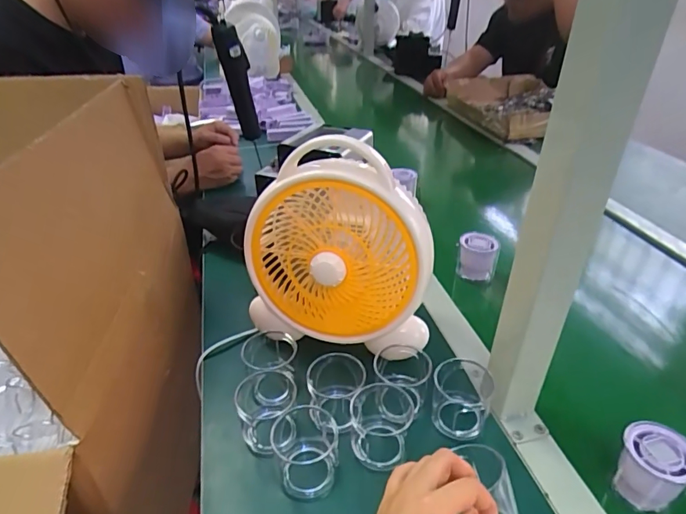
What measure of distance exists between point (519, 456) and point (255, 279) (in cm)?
33.7

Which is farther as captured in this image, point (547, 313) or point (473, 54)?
point (473, 54)

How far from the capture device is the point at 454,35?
2.020m

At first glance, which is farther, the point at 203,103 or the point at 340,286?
the point at 203,103

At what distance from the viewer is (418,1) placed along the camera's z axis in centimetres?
240.8

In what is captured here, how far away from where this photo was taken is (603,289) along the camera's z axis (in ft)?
2.241

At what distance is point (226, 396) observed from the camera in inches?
20.68

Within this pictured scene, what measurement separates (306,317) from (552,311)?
0.273 m

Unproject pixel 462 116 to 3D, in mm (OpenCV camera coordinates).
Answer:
(350, -410, 1337)

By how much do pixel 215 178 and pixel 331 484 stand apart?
717 mm

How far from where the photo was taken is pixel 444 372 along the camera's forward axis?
0.532 meters

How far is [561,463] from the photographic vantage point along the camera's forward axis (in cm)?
43.4

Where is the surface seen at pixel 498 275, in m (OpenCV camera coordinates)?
(0.232, 0.028, 0.681)

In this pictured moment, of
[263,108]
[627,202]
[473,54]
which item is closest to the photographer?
[627,202]

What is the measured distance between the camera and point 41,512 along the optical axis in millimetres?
333

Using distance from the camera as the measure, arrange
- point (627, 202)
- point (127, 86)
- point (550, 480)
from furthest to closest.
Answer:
1. point (627, 202)
2. point (127, 86)
3. point (550, 480)

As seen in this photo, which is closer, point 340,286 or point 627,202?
point 340,286

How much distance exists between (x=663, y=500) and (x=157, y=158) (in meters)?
0.692

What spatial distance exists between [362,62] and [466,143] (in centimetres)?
134.5

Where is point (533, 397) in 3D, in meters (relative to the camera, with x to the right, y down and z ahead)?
(0.195, 0.144, 0.469)

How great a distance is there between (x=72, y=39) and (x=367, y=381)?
0.805m

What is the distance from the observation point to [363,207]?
0.562 m

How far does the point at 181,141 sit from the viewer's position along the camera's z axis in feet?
3.708
